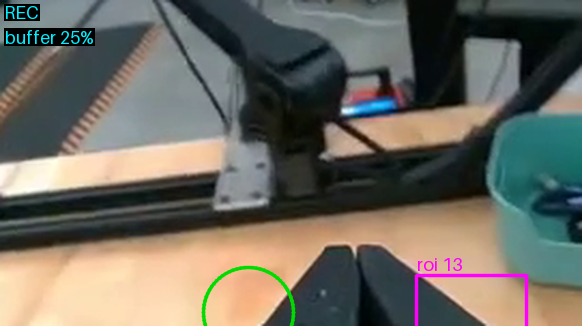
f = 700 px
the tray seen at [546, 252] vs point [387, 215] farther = point [387, 215]
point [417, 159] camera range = 67 cm
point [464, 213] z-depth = 61 cm
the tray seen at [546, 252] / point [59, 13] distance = 424 cm
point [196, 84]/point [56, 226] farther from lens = point [196, 84]
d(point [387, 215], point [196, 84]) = 250 cm
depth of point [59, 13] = 429 cm
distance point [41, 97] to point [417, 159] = 285 cm
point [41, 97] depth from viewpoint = 320 cm
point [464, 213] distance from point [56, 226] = 38 cm
